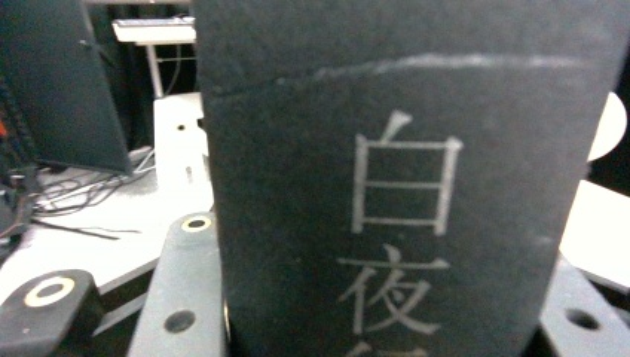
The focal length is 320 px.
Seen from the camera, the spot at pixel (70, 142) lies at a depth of 148.1 cm.
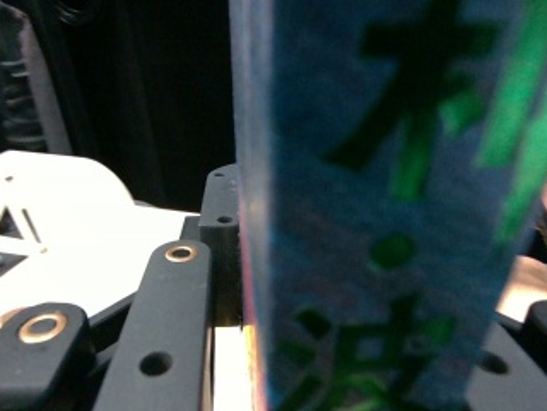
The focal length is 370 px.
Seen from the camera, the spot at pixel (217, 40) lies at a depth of 112.3 cm.
